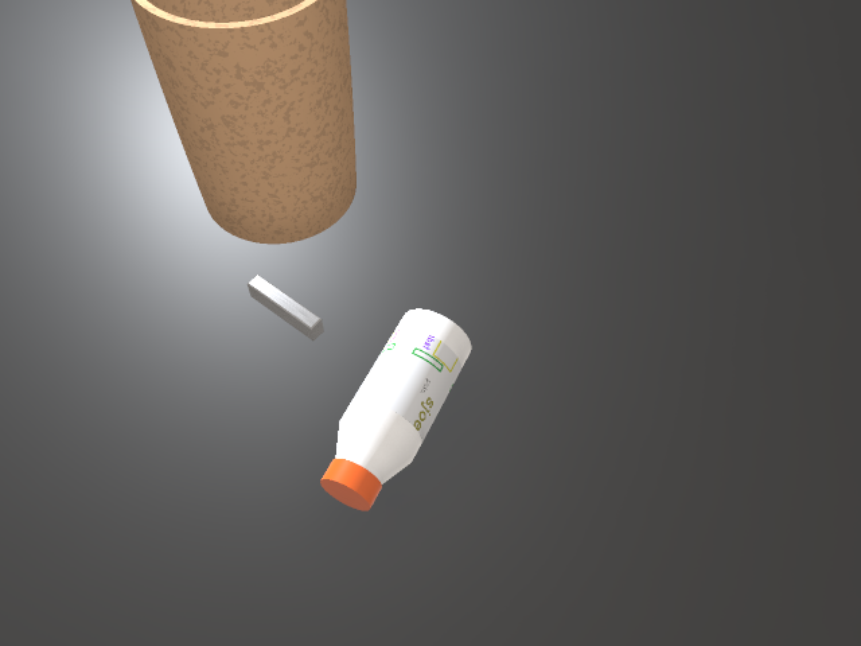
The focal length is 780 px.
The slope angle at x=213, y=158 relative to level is 89°.
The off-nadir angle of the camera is 34°.
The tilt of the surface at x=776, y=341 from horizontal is 0°.
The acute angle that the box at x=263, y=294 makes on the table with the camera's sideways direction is 38°.
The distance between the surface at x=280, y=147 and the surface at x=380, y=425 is 17.6cm.
